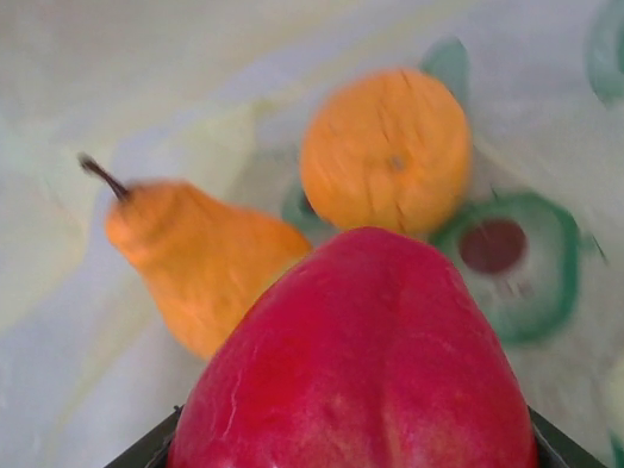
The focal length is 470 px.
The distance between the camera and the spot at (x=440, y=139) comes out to 161 millimetres.
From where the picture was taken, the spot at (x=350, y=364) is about 65 millimetres away.
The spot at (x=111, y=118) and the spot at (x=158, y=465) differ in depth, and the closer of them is the spot at (x=158, y=465).
